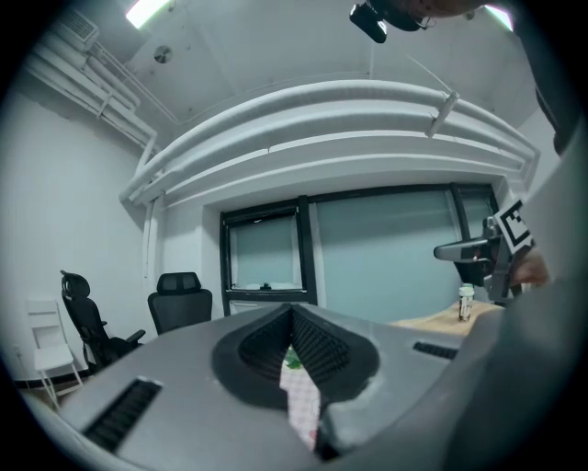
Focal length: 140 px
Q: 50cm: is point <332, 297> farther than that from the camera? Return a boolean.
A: True
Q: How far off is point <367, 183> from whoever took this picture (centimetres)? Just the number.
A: 108.8
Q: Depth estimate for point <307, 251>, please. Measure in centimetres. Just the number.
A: 117.8
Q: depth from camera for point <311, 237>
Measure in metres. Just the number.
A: 1.265
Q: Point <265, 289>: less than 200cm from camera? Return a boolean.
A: True
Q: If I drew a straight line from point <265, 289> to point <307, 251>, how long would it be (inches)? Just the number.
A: 21.7
